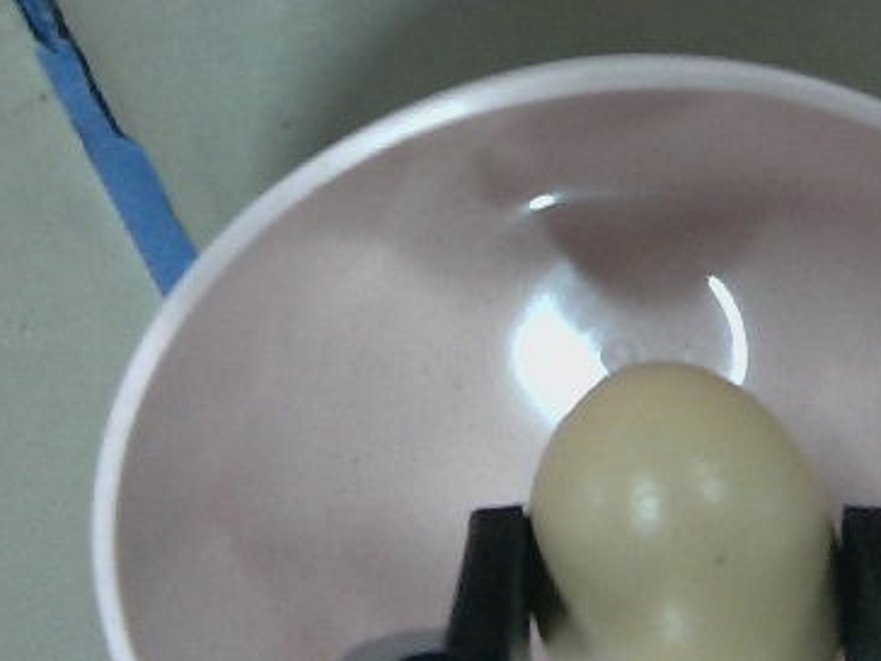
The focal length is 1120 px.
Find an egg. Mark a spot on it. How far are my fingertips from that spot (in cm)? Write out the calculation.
Where the fingertips would meet: at (681, 578), depth ≈ 16.0 cm
Egg: at (676, 504), depth ≈ 14.5 cm
Ahead = object depth − fingertip depth = 14.5 − 16.0 = -1.5 cm
Right of the fingertips ≈ -0.2 cm
Down from the fingertips ≈ -1.5 cm
Straight-line distance = √(ahead² + right² + down²) = √((-1.5)² + (-0.2)² + (-1.5)²) = 2.1 cm
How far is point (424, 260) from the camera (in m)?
0.197
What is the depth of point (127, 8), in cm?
19.4
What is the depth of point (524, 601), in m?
0.142
